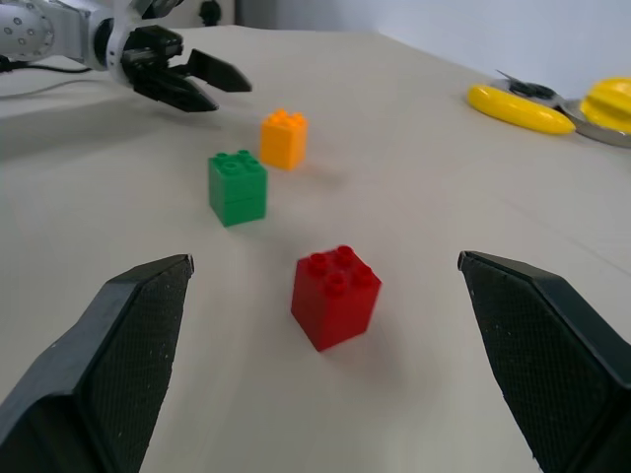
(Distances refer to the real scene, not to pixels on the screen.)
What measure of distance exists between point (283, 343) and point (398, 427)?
0.07 m

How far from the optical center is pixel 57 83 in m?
0.43

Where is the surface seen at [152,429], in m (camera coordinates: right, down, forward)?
(-0.031, 0.038, 0.076)

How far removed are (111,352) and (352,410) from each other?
14.1 cm

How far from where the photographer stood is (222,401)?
0.17m

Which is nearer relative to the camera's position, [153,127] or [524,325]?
[524,325]

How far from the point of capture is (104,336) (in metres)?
0.06

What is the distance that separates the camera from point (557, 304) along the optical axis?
68mm

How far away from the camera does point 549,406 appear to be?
2.63 inches

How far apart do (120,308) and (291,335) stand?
14.5cm

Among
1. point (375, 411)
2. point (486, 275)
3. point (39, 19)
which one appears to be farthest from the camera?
point (39, 19)

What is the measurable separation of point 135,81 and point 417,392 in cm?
35.4

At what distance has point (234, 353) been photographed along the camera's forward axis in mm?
191

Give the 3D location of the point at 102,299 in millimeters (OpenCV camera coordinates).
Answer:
(-38, 12, 71)

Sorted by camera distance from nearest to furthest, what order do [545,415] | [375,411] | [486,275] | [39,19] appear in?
[545,415] < [486,275] < [375,411] < [39,19]

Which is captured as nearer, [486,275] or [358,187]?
[486,275]

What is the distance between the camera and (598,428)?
0.191 feet

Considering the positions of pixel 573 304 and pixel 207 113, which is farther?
pixel 207 113

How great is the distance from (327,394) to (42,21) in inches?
14.73

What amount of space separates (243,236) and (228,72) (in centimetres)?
22.2

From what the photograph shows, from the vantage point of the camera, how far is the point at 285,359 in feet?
0.64

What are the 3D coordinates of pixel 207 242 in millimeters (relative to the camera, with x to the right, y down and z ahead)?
(-66, 4, 253)

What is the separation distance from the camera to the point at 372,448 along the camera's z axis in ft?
0.54
